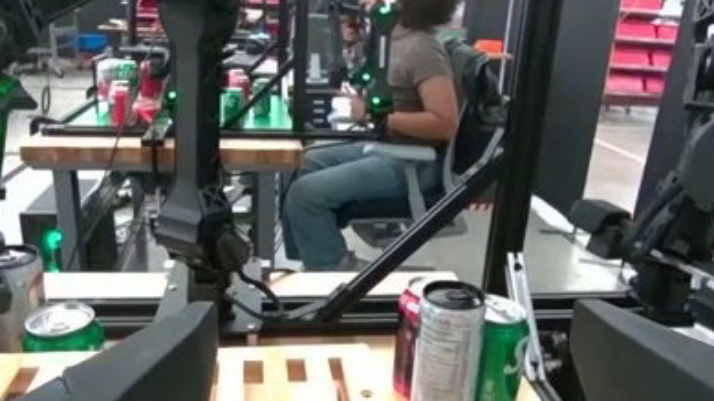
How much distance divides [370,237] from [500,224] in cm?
135.9

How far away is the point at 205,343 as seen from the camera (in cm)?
9.8

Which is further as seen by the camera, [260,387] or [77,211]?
[77,211]

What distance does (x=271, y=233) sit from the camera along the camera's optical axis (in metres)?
1.964

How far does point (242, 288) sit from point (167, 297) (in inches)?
3.78

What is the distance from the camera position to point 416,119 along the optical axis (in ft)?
6.485

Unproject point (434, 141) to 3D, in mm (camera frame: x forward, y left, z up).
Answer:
(2056, -264, 199)

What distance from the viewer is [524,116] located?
69.6cm

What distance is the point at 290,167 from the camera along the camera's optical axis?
174.9 centimetres

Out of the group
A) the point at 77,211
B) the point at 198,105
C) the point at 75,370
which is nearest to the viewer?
the point at 75,370

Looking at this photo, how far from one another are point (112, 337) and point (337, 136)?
141.3 cm

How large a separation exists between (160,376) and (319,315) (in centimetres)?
66.6

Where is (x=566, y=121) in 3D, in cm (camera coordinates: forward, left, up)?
(355.9, -123.8, 46.3)

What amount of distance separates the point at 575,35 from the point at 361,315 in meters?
3.158

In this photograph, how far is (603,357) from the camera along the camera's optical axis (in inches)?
3.75

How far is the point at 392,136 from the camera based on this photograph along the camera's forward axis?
79.85 inches

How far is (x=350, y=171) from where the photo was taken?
1.981 meters

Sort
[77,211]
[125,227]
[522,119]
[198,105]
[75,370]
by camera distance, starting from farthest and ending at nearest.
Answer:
1. [125,227]
2. [77,211]
3. [522,119]
4. [198,105]
5. [75,370]

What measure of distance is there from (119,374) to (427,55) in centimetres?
196.9

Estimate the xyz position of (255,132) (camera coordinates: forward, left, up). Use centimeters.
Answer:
(189.1, 32.5, 21.3)

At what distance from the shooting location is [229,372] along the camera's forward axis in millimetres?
372

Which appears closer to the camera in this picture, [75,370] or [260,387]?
[75,370]

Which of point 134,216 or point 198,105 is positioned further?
point 134,216
